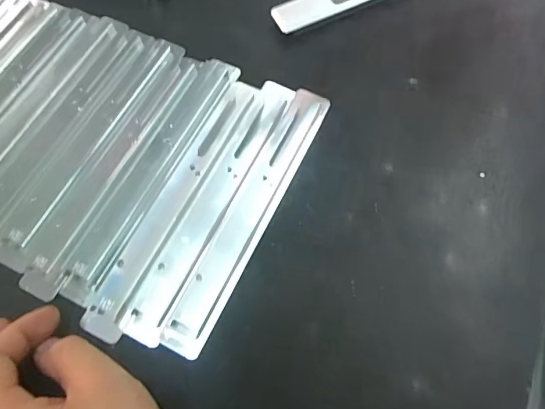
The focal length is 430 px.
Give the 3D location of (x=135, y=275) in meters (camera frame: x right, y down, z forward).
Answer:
(-0.087, 0.045, 0.273)

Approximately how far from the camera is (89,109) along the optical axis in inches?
12.70

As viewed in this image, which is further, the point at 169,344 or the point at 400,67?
the point at 400,67

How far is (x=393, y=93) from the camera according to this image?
336 mm

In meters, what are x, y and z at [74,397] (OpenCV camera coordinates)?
(-0.096, 0.094, 0.210)

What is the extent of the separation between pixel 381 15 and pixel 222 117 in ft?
0.567

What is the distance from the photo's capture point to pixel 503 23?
0.368 m

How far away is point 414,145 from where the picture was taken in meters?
0.320

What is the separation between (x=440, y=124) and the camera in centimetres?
32.4

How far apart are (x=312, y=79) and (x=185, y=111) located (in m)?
0.104

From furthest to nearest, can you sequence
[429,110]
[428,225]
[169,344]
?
1. [429,110]
2. [428,225]
3. [169,344]

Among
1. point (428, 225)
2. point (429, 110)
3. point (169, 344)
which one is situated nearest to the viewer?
point (169, 344)

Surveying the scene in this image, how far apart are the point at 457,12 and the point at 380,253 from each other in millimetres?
230

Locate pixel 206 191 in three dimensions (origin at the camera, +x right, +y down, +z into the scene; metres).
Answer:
(-0.045, -0.009, 0.296)

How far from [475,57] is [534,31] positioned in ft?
0.195

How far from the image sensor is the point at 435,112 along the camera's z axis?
32.9cm

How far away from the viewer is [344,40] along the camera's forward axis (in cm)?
36.6

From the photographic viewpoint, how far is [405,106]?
0.332 m

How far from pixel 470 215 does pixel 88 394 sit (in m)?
0.258

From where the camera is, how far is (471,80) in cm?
34.4

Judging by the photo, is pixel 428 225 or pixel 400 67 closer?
pixel 428 225

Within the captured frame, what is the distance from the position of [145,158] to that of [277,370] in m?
0.170
